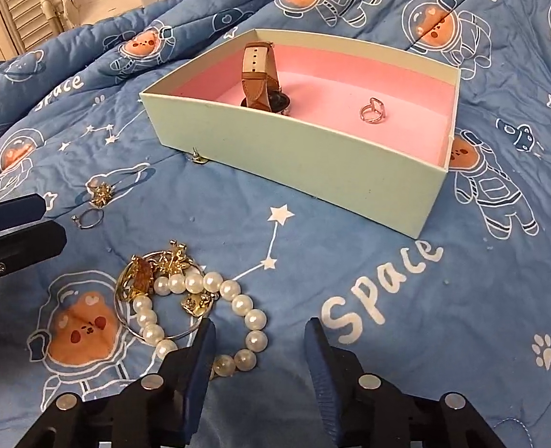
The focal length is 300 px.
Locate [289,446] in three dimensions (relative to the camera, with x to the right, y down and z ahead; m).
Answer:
(0.007, 0.086, 0.091)

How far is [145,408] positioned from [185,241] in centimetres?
10.5

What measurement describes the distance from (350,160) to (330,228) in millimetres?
38

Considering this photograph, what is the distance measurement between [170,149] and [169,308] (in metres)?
0.13

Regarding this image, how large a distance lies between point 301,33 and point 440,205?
19.6cm

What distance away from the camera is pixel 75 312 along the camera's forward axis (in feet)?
0.42

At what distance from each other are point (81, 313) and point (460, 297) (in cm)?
19.7

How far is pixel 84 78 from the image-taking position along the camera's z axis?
0.26 metres

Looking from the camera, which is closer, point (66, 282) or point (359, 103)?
point (66, 282)

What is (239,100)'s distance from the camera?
246 millimetres

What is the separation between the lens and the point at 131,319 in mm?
127

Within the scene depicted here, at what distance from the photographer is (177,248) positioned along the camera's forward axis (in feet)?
0.49

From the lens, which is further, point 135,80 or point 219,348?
point 135,80

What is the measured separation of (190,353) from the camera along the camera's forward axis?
0.09m

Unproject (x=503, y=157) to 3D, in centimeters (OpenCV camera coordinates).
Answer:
(19.0, -5.9, 18.7)

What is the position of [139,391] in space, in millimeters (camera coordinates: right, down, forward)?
(-37, 45, 64)

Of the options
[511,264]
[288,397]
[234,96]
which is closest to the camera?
[288,397]

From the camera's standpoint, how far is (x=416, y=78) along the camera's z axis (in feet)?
0.68

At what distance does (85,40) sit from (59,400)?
0.39m

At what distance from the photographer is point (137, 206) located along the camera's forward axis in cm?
17.5

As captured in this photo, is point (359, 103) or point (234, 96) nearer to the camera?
point (359, 103)

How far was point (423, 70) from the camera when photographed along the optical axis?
0.20 m

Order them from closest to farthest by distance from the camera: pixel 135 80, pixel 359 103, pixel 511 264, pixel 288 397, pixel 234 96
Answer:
pixel 288 397
pixel 511 264
pixel 359 103
pixel 234 96
pixel 135 80
